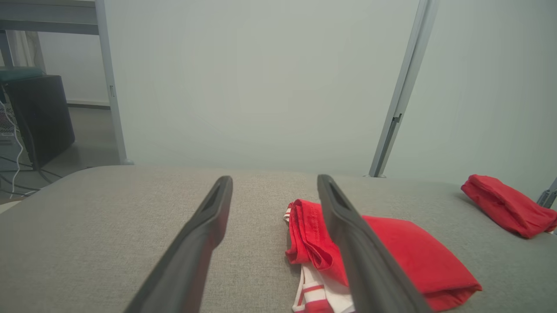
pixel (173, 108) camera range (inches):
29
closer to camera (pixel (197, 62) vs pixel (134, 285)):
pixel (134, 285)
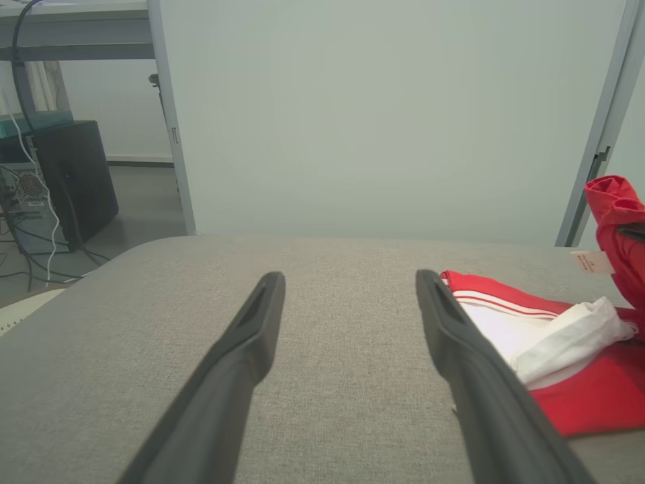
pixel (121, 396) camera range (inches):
11
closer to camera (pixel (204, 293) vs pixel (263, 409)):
pixel (263, 409)
